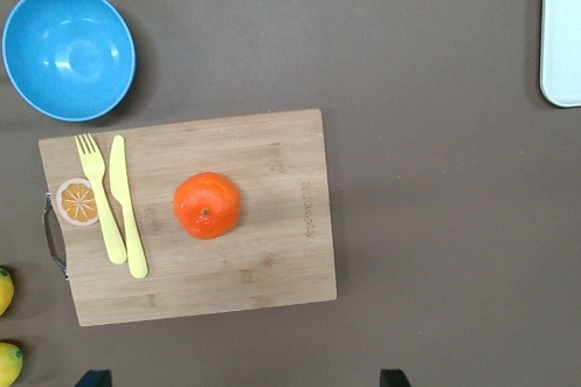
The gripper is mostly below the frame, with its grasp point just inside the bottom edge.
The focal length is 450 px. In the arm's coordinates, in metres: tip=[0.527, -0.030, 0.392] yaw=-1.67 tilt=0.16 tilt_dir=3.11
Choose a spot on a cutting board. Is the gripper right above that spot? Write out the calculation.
Cutting board: pixel (276, 258)
Going straight down, the gripper lands at: (263, 180)
Offset right in the picture ≈ 0.014 m
Offset up in the picture ≈ -0.098 m
Picture right, in the arm's axes = (cos(yaw), sin(yaw)) = (cos(-1.67), sin(-1.67)) = (-0.099, -0.995)
Picture up, in the arm's axes = (-sin(yaw), cos(yaw)) = (0.995, -0.099)
Move = offset right * picture right + offset up * picture up = 0.014 * (-0.099, -0.995) + (-0.098) * (0.995, -0.099) = (-0.099, -0.004) m
Target = tip + move = (0.527, -0.030) + (-0.099, -0.004) = (0.428, -0.034) m
Distance to move = sqrt((-0.099)^2 + (-0.004)^2) = 0.099 m
Lined up (within 0.02 m)? 0.099 >= 0.02, so no
